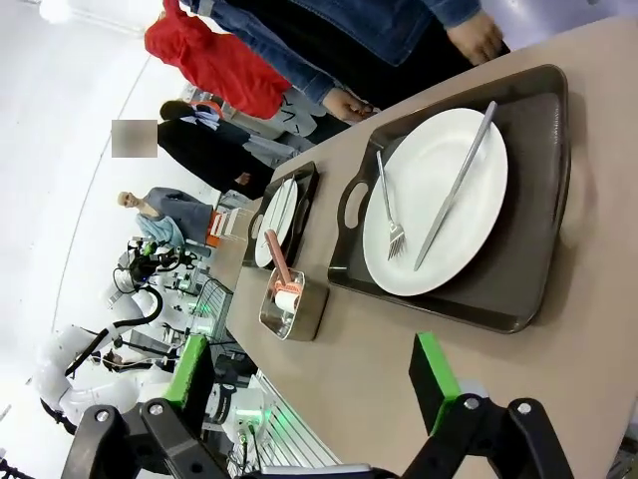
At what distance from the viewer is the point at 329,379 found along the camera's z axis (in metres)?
0.537

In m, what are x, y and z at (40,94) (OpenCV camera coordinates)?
(-3.482, -1.879, 3.217)

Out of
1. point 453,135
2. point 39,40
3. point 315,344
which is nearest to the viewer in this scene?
point 453,135

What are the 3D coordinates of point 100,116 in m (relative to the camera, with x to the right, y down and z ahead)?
(-2.747, -1.611, 3.714)

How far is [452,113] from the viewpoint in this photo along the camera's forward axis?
44.3 cm

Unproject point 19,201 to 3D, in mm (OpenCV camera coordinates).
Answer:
(-3680, -544, 3283)

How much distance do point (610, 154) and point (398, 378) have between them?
0.341 meters

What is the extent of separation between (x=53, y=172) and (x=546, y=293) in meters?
4.829

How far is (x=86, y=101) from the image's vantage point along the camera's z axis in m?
3.580

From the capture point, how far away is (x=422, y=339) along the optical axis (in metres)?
0.124

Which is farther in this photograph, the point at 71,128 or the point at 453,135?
the point at 71,128

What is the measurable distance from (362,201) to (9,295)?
486.3 cm

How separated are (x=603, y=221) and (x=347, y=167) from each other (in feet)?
1.793

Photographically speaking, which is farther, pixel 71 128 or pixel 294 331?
pixel 71 128

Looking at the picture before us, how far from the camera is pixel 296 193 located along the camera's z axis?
89.2cm

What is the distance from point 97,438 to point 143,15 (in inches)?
189.20

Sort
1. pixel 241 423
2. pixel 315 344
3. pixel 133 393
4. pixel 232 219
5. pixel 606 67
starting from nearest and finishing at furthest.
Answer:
1. pixel 606 67
2. pixel 315 344
3. pixel 133 393
4. pixel 241 423
5. pixel 232 219

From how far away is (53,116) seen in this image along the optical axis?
337.6 cm

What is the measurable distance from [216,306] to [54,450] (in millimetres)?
3559

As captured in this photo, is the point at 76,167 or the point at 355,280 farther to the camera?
the point at 76,167

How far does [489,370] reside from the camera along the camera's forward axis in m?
0.304

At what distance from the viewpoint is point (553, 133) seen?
309 mm

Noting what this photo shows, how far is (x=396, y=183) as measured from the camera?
1.753 feet
